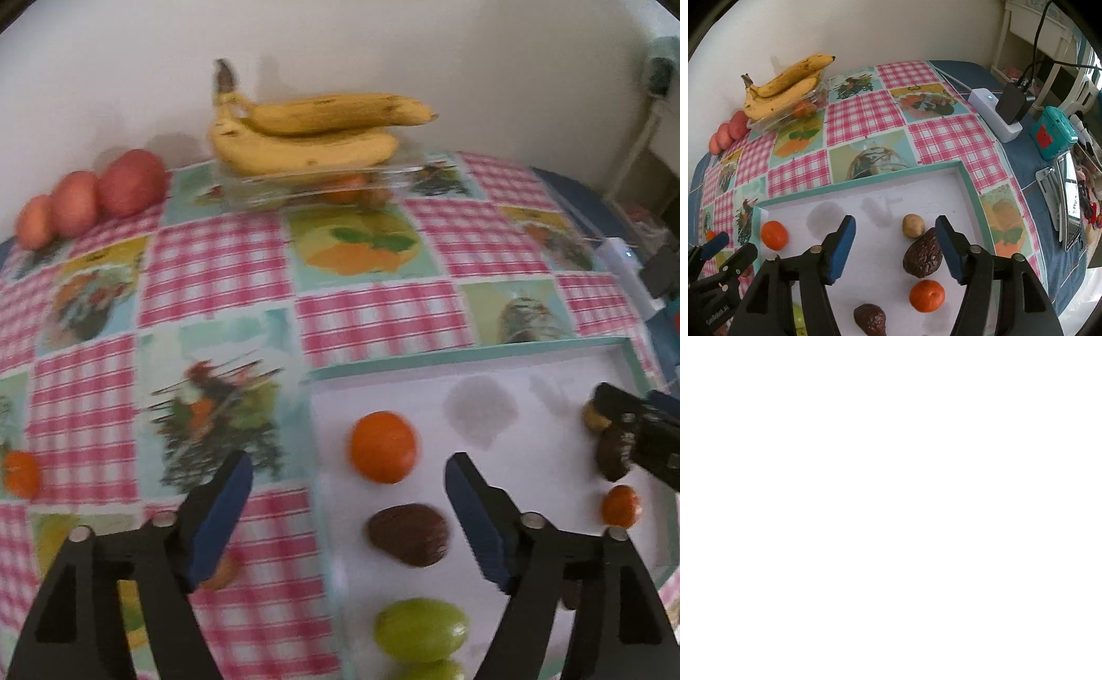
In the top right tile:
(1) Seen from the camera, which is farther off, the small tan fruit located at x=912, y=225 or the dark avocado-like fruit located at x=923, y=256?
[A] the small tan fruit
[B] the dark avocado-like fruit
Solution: A
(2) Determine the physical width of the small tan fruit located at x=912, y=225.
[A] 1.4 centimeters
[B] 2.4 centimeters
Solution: B
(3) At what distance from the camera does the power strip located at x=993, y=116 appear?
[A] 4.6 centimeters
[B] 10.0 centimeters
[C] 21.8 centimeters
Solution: C
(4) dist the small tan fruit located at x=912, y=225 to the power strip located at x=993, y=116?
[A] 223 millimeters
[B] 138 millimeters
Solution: A
